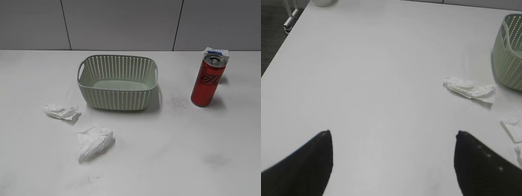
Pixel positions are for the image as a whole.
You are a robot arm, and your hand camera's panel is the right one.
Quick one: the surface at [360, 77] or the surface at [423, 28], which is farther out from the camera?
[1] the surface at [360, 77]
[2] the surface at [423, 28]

2

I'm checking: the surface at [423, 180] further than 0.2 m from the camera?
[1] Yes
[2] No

1

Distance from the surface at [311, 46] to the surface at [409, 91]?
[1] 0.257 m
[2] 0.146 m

1

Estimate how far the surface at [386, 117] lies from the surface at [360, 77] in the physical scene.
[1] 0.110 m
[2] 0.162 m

1

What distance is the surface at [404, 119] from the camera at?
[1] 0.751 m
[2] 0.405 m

2

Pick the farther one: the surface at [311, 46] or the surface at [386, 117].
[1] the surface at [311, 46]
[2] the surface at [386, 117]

1

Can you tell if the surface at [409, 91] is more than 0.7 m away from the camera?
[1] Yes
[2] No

2

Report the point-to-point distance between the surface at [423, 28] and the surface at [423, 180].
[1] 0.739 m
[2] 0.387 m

2

